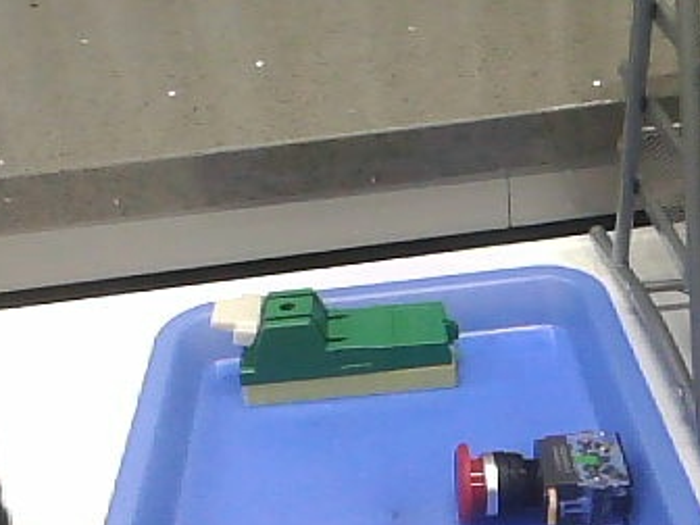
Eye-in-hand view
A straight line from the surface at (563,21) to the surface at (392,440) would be 15.1 in long.
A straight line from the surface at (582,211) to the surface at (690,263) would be 8.8 in long.
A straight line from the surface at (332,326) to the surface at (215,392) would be 3.0 in long.
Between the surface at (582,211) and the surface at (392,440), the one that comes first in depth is the surface at (392,440).
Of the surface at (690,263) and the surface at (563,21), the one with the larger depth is the surface at (563,21).
